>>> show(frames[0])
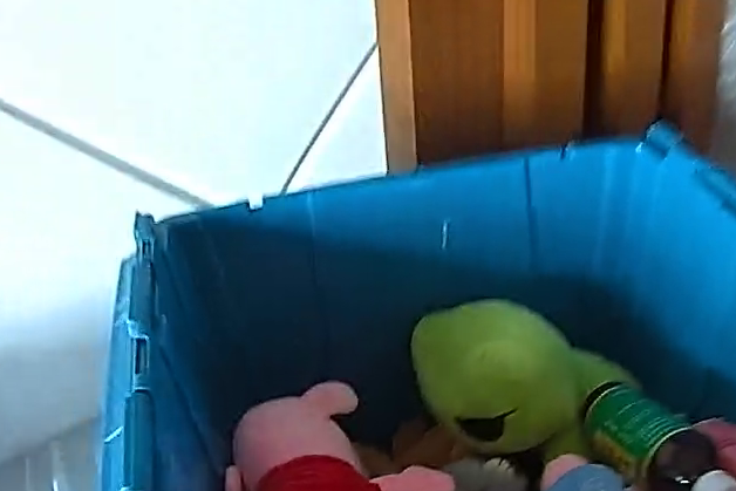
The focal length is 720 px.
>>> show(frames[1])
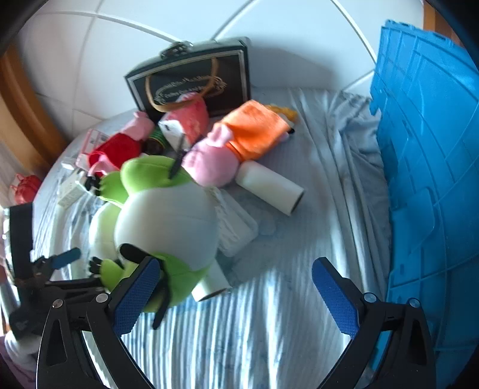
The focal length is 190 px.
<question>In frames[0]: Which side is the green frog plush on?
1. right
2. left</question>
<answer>1. right</answer>
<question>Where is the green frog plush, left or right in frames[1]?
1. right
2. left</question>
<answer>2. left</answer>
